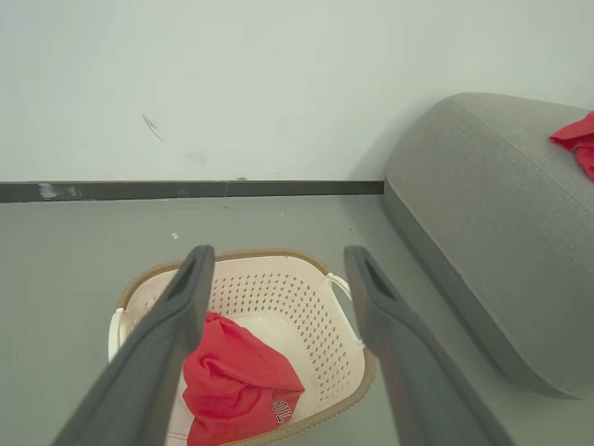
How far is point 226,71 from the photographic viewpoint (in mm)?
541

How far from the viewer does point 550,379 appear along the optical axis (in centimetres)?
49.7

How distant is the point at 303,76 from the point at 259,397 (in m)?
0.515

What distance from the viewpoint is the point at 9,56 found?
16.71 inches

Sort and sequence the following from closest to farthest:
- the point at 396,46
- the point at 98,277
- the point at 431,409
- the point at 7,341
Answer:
the point at 431,409 → the point at 7,341 → the point at 98,277 → the point at 396,46

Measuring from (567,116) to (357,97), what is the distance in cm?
39.8

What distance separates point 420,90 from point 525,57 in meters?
0.251

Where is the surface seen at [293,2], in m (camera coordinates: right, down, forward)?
(-0.005, -0.338, 0.492)

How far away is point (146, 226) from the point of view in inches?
24.88

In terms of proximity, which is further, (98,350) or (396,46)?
(396,46)

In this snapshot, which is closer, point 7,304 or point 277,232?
point 7,304

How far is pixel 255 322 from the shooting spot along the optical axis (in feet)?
1.782

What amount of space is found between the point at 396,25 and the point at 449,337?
1.900ft

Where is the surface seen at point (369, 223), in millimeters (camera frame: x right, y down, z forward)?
(177, 0, 825)

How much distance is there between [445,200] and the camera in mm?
624

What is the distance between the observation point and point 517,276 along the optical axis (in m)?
0.515

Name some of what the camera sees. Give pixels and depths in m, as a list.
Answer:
- clothing [236,385]: 0.398 m
- basket [326,338]: 0.486 m
- seat [514,245]: 0.515 m

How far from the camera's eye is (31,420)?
1.262 ft
